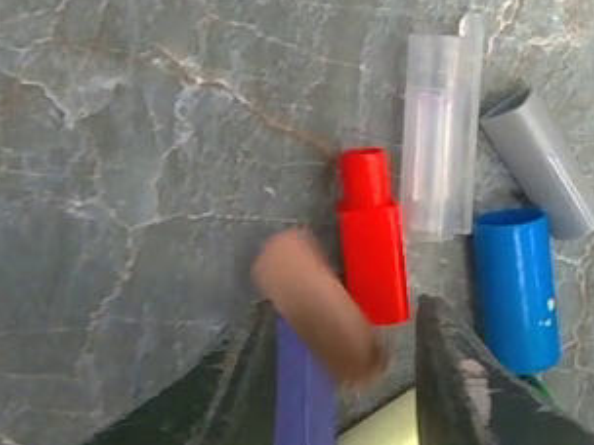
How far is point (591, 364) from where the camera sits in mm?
180

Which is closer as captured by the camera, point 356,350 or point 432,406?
point 432,406

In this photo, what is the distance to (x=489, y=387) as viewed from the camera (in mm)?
99

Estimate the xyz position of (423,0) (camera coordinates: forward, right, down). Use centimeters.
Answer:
(16.3, 2.5, -4.3)

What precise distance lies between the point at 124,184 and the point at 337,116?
44mm

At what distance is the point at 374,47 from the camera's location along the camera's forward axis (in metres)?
0.16

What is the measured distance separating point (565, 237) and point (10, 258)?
0.11 meters

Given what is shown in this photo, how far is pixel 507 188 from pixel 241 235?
5.5cm

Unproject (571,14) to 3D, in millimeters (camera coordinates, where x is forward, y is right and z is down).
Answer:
(165, 55, -42)

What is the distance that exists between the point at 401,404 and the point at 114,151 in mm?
77

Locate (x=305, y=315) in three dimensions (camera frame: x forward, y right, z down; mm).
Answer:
(162, 2, 18)

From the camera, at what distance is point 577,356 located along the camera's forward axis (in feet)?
0.59

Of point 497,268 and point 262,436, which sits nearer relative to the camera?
point 262,436

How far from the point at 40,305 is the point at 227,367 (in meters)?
0.07

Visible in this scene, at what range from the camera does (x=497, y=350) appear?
0.545 feet

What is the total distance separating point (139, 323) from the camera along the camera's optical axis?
0.17 m

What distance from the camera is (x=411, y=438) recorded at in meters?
0.17

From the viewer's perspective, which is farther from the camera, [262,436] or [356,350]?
[356,350]

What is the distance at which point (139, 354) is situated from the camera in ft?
0.57

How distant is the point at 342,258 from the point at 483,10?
56 mm

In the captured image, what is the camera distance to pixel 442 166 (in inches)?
6.32
